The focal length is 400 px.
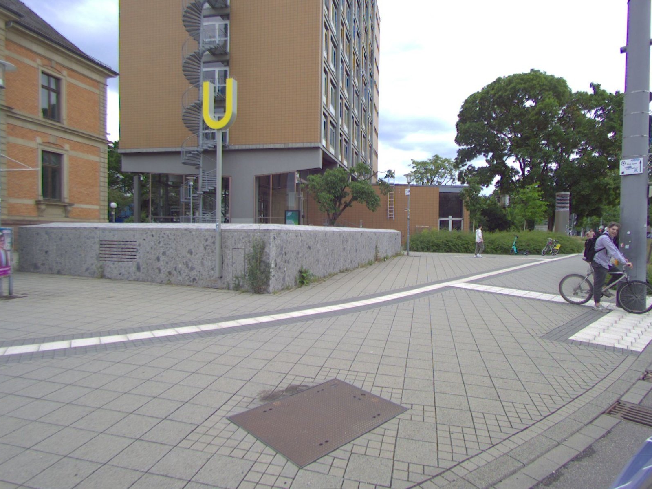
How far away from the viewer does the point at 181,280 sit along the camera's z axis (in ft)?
30.9

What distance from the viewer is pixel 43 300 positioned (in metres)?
7.36

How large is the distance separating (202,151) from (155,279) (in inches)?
1030

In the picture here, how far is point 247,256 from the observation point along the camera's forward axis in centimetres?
873

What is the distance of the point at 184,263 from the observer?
936cm

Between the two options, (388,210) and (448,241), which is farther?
(388,210)

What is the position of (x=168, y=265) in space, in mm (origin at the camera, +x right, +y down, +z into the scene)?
(-3673, 464, 9556)

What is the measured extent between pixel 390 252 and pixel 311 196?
37.7 ft

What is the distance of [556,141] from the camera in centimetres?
4737

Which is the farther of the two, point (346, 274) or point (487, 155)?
point (487, 155)

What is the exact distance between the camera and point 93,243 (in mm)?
10426

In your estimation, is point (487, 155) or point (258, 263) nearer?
point (258, 263)

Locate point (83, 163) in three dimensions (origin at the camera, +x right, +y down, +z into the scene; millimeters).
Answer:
(-14512, -4676, 24503)

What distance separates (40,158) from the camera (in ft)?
72.3

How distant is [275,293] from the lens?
8.60 metres

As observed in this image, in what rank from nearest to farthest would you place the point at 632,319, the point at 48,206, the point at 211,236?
the point at 632,319 → the point at 211,236 → the point at 48,206

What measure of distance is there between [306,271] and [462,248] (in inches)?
737

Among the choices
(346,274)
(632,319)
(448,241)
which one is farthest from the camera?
(448,241)

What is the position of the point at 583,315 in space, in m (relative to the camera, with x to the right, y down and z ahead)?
(4.74, 1.26, 7.35)

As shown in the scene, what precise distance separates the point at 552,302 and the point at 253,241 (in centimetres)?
650

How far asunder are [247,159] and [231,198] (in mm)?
3308

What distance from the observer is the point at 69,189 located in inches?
931

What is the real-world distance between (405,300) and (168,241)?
5.57 m
